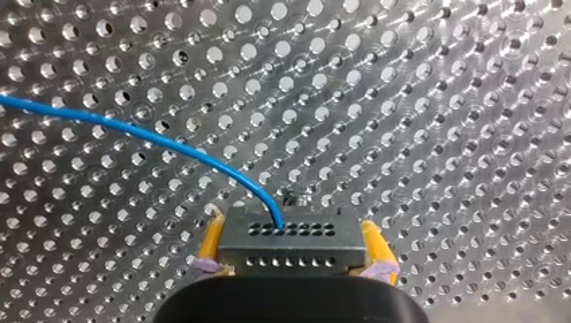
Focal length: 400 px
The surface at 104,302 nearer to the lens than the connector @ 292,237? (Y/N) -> N
